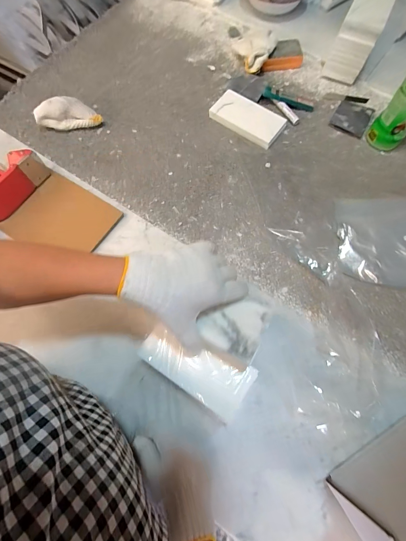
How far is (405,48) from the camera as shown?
27.89 inches

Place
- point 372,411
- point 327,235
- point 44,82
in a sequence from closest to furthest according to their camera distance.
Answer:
point 372,411, point 327,235, point 44,82

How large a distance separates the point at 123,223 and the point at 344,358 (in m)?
0.435

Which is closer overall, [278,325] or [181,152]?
[278,325]

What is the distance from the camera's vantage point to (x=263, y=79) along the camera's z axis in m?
0.641

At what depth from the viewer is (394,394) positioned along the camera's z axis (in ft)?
1.411

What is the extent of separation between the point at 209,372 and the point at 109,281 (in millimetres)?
183

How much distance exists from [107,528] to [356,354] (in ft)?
1.357

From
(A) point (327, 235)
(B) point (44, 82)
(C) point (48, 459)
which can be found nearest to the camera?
(C) point (48, 459)

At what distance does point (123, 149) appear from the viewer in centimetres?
59.4

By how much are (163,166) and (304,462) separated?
553 mm

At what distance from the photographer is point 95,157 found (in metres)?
0.586

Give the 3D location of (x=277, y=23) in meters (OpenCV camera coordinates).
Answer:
(0.189, -0.626, 0.723)

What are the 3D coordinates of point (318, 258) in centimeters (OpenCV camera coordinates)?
(20.9, -2.2, 51.8)

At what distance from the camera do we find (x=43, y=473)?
0.168 meters

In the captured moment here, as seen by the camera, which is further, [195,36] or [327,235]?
[195,36]

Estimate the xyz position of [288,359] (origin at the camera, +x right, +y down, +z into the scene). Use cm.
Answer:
(13.3, 13.8, 44.4)

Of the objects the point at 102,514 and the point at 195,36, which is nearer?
the point at 102,514

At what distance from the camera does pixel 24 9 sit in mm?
1320

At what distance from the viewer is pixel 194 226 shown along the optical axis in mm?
534

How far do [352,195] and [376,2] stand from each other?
1.285ft

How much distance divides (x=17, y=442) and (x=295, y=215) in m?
0.517

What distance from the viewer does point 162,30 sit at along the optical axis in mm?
711
